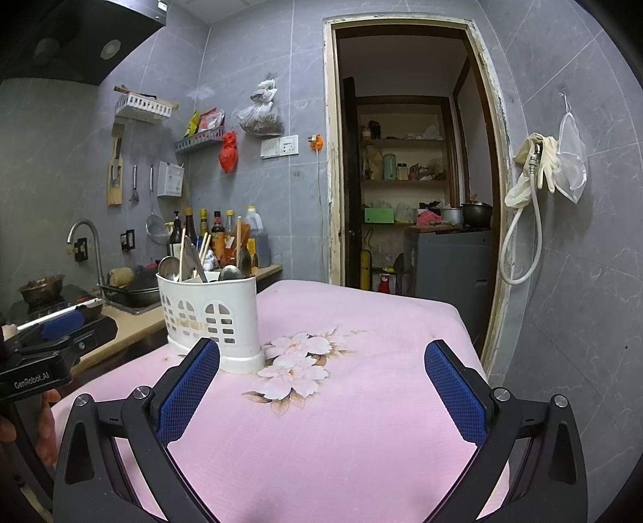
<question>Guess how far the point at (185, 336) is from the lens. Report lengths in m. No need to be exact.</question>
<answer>0.32 m</answer>
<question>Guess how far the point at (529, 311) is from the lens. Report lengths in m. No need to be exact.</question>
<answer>0.72 m</answer>
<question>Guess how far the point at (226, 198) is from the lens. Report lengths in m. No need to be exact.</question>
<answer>1.06 m</answer>
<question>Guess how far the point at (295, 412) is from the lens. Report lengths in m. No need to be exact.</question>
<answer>0.23 m</answer>
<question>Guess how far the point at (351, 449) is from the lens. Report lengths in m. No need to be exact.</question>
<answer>0.18 m</answer>
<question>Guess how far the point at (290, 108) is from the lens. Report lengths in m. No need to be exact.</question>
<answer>0.90 m</answer>
